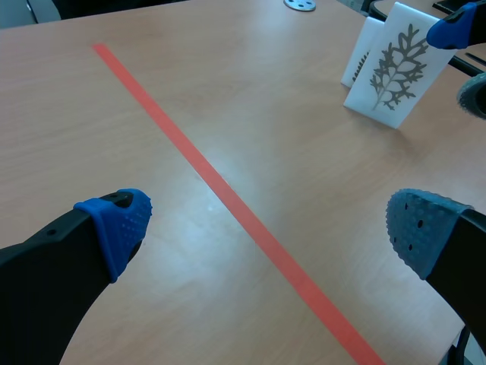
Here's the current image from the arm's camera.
1. I'm curious how wide the fern-like card seen at [392, 76] is. Report lengths in metres. Digits only.
0.083
